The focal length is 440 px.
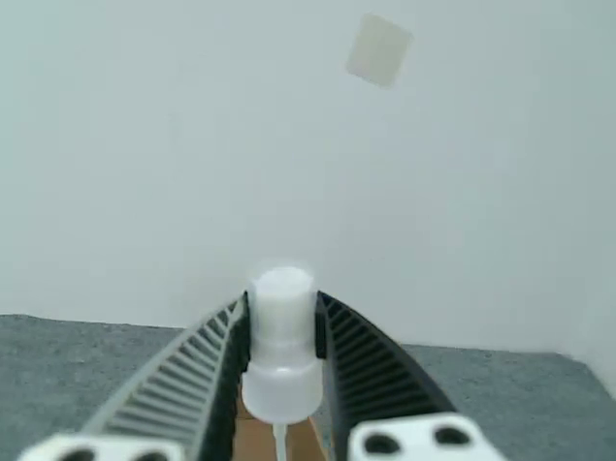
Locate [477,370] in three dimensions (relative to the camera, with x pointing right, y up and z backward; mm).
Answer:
(205, -169, -529)

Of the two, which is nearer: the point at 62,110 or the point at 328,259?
the point at 62,110

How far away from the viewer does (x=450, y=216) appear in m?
0.56

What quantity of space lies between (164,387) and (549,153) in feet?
1.88

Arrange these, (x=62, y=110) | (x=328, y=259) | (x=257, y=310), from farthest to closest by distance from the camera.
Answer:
(x=328, y=259) → (x=62, y=110) → (x=257, y=310)

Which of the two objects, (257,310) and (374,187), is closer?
(257,310)

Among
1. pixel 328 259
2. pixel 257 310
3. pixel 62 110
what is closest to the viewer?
pixel 257 310

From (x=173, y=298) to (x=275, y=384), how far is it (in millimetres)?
434

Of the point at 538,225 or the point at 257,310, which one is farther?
the point at 538,225

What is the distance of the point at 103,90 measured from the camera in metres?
0.40

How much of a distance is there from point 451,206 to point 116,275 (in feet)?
1.35

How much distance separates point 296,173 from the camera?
48.5 cm

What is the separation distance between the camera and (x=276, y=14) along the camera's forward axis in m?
0.40

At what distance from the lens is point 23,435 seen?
1.080 ft

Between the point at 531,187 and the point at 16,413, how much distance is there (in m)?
0.59

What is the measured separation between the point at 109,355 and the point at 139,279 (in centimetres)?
11.8

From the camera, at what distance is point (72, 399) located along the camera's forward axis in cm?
36.6

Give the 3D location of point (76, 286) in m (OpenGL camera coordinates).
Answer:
(-0.264, -0.064, -0.499)

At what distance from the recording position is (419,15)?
427 millimetres

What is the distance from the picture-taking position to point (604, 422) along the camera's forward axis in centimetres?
51.1

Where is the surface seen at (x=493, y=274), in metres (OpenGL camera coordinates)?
(0.263, -0.063, -0.623)

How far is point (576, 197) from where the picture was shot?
0.58 metres

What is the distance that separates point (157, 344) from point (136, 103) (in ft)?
0.78
